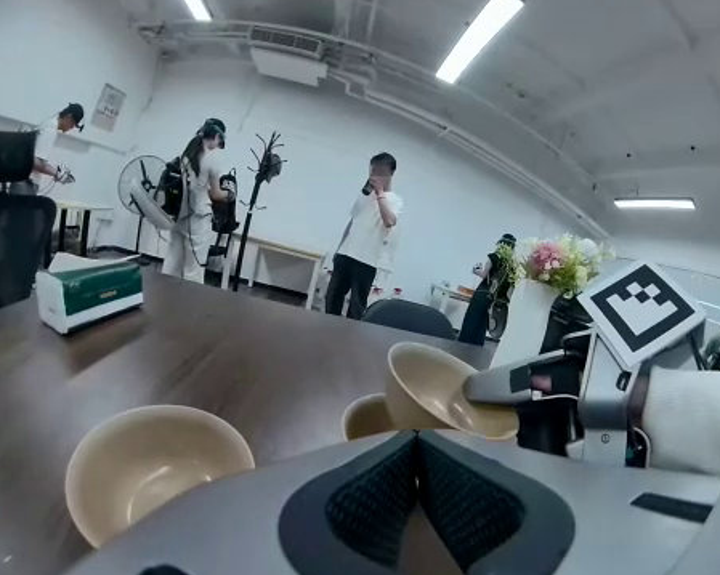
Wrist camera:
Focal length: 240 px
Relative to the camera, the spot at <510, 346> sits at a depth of 0.42 m.
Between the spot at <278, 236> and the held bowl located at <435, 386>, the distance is 3.22 m.
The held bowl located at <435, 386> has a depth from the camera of 0.21 m.
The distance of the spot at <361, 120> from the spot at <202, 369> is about 3.57 m.
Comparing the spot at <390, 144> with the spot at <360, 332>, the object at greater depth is the spot at <390, 144>.
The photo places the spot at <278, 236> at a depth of 3.13 m.
